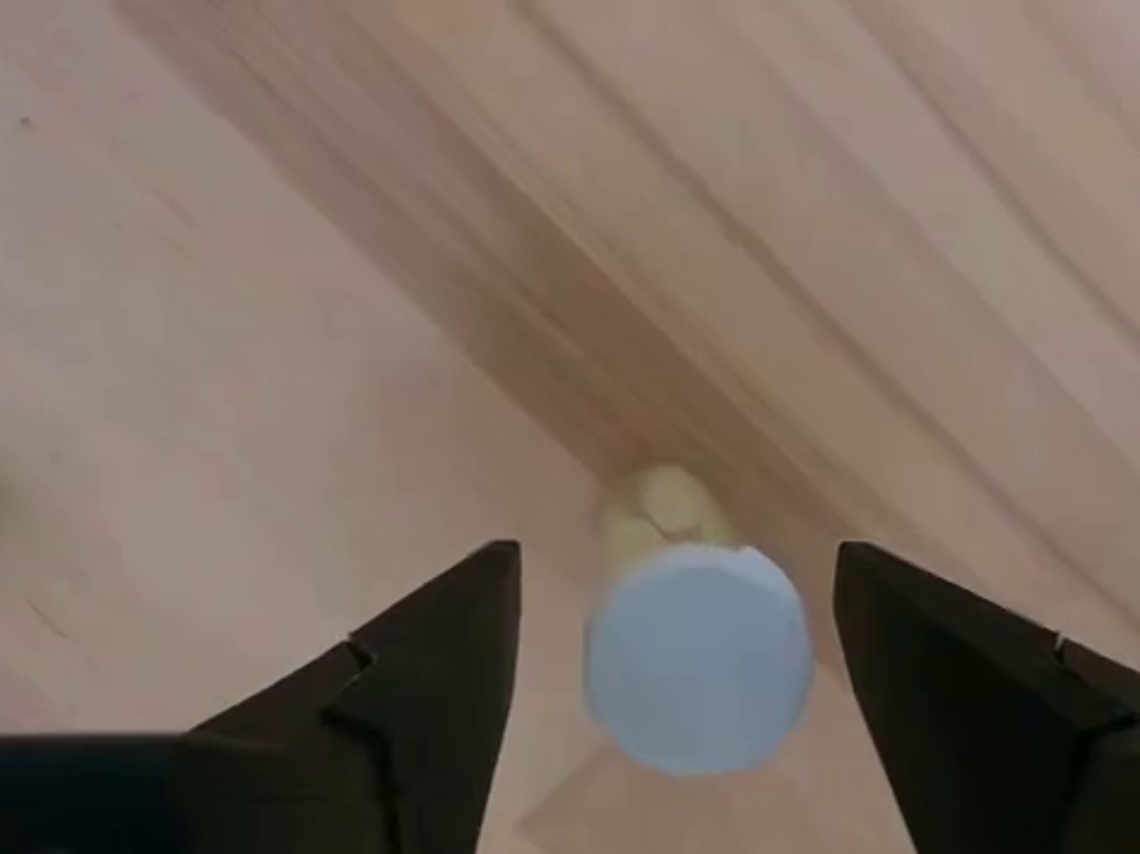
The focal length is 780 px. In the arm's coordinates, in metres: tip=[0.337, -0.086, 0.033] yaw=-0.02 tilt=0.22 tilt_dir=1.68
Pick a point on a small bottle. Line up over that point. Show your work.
Small bottle: at (693, 645)
Spot straight below the gripper: (689, 570)
Offset right in the image ≈ -0.001 m
Offset up in the image ≈ -0.002 m
Image right, in the arm's axes = (cos(yaw), sin(yaw)) = (cos(-0.02), sin(-0.02)) = (1.000, -0.020)
Image up, in the arm's axes = (-sin(yaw), cos(yaw)) = (0.020, 1.000)
Move = offset right × image right + offset up × image up = -0.001 × (1.000, -0.020) + (-0.002) × (0.020, 1.000) = (-0.001, -0.002) m
New position = tip + move = (0.337, -0.086) + (-0.001, -0.002) = (0.336, -0.088) m
Length of the move = √((-0.001)² + (-0.002)²) = 0.002 m
Lined up to begin with (within 0.02 m)? 0.002 < 0.02, so yes
